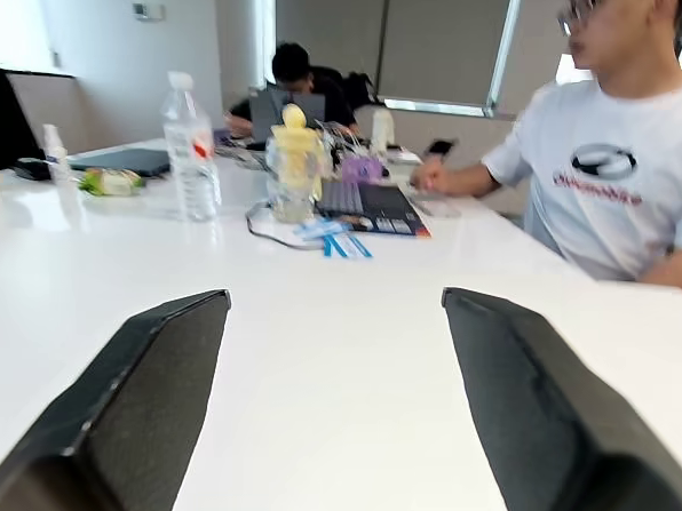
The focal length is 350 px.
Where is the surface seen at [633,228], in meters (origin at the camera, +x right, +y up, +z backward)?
(0.593, 0.055, -0.710)

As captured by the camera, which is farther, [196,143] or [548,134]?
[548,134]

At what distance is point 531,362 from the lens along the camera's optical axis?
0.061m

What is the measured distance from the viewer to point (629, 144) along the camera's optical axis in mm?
689

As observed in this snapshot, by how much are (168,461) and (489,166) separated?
1.119 meters

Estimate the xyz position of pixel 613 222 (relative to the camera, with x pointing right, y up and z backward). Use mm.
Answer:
(569, 68, -731)

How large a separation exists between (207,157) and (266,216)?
6.47 inches

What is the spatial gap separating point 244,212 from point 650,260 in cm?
84.5

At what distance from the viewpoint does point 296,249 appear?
58.1 centimetres

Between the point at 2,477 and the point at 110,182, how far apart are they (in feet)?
2.716

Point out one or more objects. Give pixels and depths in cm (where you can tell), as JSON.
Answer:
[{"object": "laptop", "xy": [371, 205]}, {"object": "yellow-capped bottle", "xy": [293, 166], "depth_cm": 64.7}]

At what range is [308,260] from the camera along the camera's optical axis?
1.797 ft

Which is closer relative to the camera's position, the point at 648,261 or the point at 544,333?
the point at 544,333

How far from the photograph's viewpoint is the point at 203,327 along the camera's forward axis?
0.085m

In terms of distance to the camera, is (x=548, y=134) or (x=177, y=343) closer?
(x=177, y=343)

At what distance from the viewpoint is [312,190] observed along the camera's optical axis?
0.677m

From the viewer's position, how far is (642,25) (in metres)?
0.630

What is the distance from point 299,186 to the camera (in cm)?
66.2
